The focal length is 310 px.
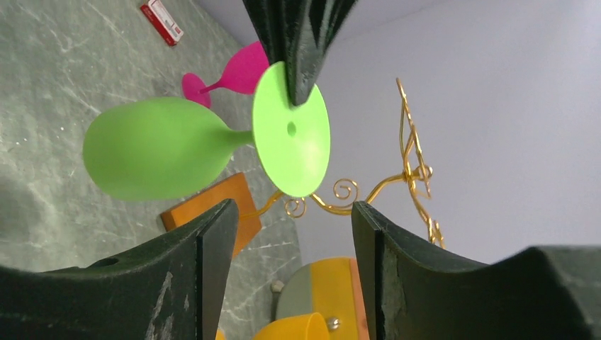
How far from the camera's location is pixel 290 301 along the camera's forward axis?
1.906 feet

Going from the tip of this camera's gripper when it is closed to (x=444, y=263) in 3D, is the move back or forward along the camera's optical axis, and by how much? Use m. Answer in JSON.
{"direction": "back", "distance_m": 0.080}

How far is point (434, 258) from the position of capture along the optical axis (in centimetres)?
7.5

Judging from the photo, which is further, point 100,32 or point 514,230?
point 514,230

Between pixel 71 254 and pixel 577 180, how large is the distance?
2.841ft

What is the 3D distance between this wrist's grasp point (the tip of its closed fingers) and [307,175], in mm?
34

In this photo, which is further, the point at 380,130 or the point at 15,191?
the point at 380,130

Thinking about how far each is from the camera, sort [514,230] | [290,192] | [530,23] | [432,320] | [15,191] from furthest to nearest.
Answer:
[530,23] → [514,230] → [15,191] → [290,192] → [432,320]

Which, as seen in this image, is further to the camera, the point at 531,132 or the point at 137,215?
the point at 531,132

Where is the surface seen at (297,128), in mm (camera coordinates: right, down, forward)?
(-5, -23, 176)

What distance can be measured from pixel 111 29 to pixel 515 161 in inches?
31.37

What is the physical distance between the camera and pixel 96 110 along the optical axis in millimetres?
355

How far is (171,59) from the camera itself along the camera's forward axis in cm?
50.7

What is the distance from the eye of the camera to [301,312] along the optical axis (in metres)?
0.563

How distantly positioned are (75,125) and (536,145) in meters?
0.833

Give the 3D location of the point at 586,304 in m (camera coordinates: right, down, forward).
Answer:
(0.028, 0.014, 0.031)

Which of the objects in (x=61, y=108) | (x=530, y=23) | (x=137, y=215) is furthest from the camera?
(x=530, y=23)

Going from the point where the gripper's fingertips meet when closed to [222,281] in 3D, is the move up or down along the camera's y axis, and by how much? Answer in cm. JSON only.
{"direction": "down", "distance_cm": 2.7}

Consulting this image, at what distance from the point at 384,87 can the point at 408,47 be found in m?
0.123

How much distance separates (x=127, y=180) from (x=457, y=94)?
76.1cm

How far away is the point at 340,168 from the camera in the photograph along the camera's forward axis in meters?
0.821

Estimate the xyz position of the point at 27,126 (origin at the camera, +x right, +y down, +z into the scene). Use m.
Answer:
(-0.262, -0.040, 0.286)

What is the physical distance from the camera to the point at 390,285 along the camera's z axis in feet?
0.270

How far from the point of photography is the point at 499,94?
717 millimetres

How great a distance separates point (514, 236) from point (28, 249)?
2.620 feet

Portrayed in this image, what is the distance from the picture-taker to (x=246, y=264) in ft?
1.862

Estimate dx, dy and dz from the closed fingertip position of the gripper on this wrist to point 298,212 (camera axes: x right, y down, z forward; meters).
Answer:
(-0.014, 0.100, 0.688)
